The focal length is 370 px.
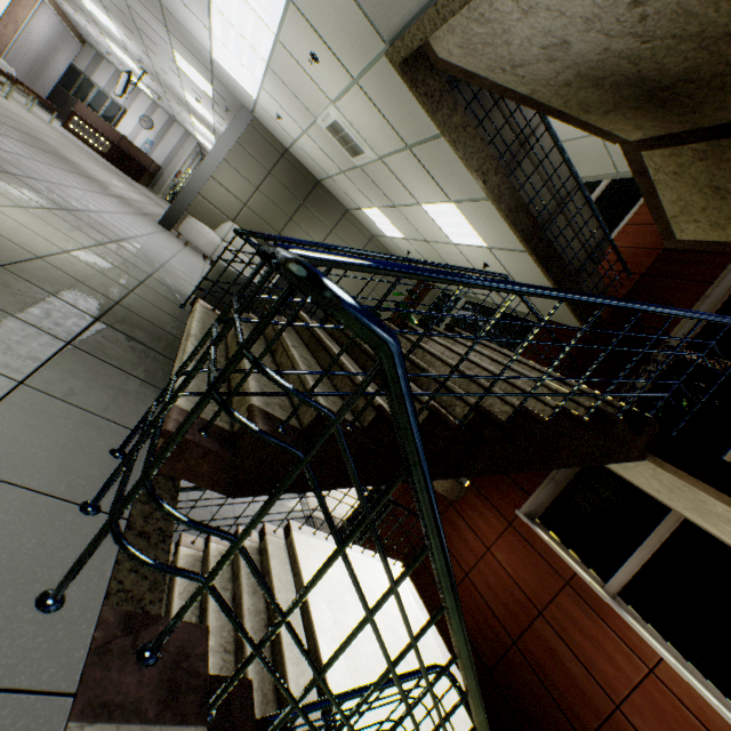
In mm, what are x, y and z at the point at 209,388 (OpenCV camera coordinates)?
(-342, 51, 801)

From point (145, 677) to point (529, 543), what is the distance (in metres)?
5.29

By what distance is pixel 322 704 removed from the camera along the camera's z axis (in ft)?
8.35

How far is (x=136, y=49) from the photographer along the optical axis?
10.5 m

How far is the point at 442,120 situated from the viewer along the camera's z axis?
3.91 meters

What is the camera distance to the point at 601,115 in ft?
13.6

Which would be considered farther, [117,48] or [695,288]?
[117,48]

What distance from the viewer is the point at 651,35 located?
2744 millimetres

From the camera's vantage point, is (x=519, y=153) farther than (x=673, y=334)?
No

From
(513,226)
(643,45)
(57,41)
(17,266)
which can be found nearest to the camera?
(17,266)

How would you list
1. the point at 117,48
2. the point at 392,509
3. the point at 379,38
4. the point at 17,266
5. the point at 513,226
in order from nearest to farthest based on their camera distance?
1. the point at 17,266
2. the point at 379,38
3. the point at 513,226
4. the point at 392,509
5. the point at 117,48

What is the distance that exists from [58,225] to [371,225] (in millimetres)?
7283

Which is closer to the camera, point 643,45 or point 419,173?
point 643,45

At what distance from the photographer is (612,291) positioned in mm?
6168

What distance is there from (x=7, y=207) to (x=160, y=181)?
60.2 ft

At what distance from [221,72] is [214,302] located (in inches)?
249

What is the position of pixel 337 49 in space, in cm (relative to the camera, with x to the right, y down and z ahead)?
(-32, -360, 416)

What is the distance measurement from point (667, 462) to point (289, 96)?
716cm

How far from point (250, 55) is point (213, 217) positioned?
3.73 meters

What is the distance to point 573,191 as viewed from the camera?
17.2ft

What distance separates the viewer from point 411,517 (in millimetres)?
6676

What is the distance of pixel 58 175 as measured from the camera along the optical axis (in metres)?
5.30

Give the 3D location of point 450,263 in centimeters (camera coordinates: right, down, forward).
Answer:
(183, -219, 784)
